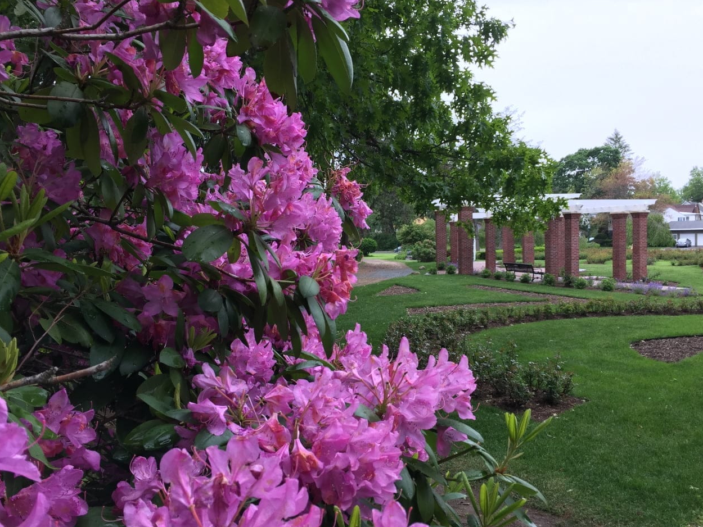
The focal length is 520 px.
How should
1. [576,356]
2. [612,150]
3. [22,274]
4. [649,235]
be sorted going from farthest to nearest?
[612,150]
[649,235]
[576,356]
[22,274]

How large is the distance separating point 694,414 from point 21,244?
6863 mm

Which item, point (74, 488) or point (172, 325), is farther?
point (172, 325)

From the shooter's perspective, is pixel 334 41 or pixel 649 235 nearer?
pixel 334 41

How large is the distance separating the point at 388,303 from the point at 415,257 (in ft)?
57.7

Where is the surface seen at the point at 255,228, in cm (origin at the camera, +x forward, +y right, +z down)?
(98, -18, -7)

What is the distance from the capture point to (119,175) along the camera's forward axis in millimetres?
1136

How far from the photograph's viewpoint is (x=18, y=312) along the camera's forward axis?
40.8 inches

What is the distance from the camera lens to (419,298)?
14.1m

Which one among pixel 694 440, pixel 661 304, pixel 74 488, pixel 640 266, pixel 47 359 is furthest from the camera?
pixel 640 266

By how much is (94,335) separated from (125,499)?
0.40 meters

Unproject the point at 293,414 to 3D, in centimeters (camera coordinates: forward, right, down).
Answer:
(88, -10, 26)

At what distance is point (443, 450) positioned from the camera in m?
1.07

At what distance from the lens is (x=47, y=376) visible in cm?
64

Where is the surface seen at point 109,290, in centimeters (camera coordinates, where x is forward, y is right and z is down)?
(108, -50, 6)

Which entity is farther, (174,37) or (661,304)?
(661,304)

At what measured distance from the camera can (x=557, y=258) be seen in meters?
18.5

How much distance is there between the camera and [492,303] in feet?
44.7

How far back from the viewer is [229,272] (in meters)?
1.11

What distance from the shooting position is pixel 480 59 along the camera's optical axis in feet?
20.4

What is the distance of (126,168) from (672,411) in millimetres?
6566

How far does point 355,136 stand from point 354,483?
5.56 m

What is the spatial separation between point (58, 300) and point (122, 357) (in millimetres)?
165
